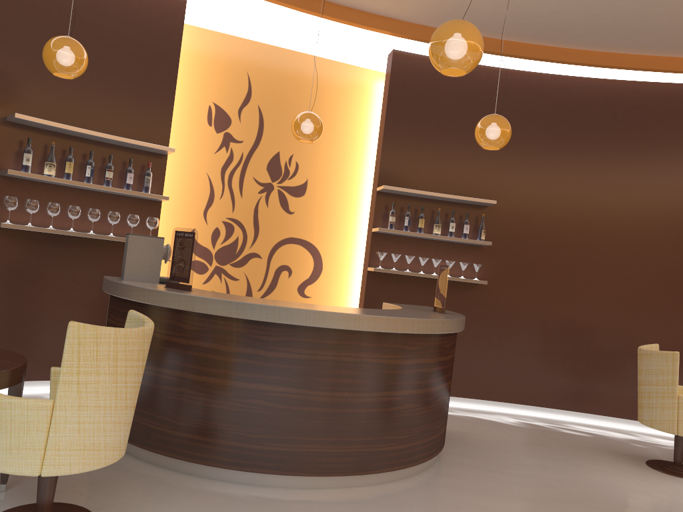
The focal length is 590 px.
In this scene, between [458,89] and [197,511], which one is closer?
[197,511]

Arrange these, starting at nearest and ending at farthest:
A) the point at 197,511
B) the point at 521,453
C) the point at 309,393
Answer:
the point at 197,511 < the point at 309,393 < the point at 521,453

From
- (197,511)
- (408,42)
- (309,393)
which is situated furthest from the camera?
(408,42)

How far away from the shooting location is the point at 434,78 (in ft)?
21.4

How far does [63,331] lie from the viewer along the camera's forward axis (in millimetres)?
5186

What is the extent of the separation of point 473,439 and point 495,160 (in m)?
3.07

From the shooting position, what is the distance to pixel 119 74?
535 centimetres

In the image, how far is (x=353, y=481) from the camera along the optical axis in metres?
3.73

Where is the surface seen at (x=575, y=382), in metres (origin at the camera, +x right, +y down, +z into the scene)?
(2.58, 1.39, 6.50)

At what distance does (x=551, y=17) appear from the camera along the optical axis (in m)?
5.70

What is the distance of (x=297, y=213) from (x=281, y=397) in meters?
3.59

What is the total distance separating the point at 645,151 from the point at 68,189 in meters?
5.89

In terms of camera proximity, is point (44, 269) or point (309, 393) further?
point (44, 269)

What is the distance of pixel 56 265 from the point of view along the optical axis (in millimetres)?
5123

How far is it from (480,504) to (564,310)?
133 inches

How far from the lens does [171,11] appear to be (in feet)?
18.3

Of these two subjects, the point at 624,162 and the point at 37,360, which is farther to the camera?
the point at 624,162

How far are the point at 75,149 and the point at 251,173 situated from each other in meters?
2.01

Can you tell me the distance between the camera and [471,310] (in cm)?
655

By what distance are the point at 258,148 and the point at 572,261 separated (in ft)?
12.2

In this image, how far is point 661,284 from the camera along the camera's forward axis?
21.0 feet

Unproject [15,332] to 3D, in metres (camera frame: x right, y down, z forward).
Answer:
(-2.73, 0.64, 4.95)

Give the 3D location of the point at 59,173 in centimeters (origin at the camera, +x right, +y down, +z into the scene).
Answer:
(-243, -72, 510)
